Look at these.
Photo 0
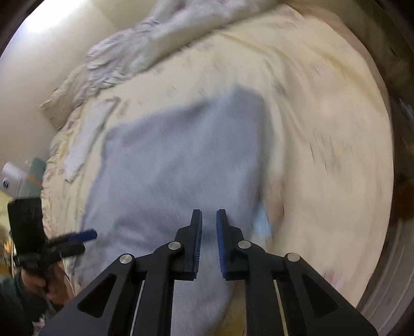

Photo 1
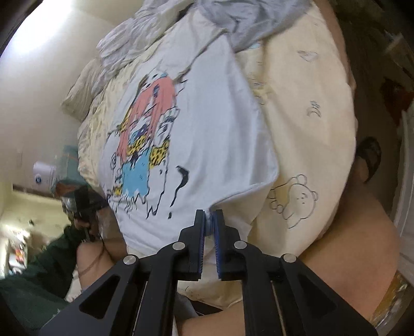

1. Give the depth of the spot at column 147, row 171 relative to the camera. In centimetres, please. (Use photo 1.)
27.6 cm
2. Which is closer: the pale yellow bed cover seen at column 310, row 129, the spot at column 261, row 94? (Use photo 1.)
The pale yellow bed cover seen at column 310, row 129
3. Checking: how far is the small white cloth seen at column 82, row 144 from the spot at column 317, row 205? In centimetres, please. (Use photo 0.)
73.8 cm
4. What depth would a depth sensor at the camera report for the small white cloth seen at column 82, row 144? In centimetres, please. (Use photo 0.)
50.2 cm
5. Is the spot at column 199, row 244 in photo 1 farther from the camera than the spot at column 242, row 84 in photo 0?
No
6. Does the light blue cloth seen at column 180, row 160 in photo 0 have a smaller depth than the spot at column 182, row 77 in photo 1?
Yes
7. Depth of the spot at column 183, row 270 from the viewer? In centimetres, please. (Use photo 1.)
6.7 cm
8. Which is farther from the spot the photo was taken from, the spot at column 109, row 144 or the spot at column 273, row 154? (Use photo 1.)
The spot at column 109, row 144
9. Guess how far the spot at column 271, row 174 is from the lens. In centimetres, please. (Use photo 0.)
13.8 cm
